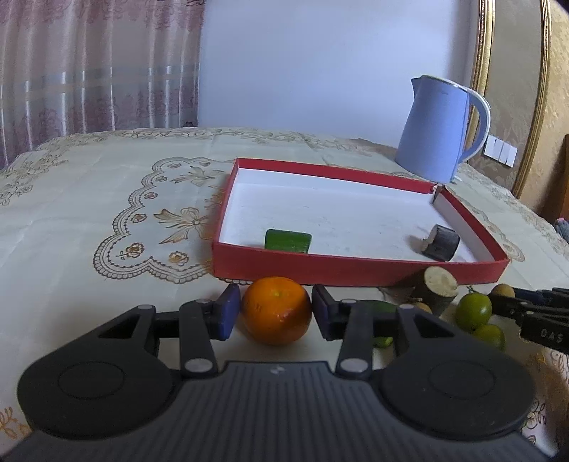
distance from camera to point x=71, y=130? Answer: The camera is separated from point x=71, y=130 by 64.1 centimetres.
How far away does point x=289, y=193 sit from the point where this was shot? Answer: From the lens, point x=289, y=193 is about 33.8 centimetres away.
How far does the camera sit from point x=259, y=331? Answer: The z-distance from the camera to point x=259, y=331 is 13.9 centimetres.
depth of point x=144, y=302 Answer: Point x=144, y=302 sits 16.8 centimetres from the camera.
Where along the depth axis is point x=484, y=275, counting from the camera? Answer: In this image, the depth of point x=484, y=275 is roughly 21.7 centimetres.
Find the distance between point x=285, y=343 and the camera. Answer: Point x=285, y=343 appears at a camera distance of 14.5 centimetres.
Give me the range from the camera to point x=161, y=97. Answer: The estimated depth of point x=161, y=97 from the camera is 103.1 centimetres.
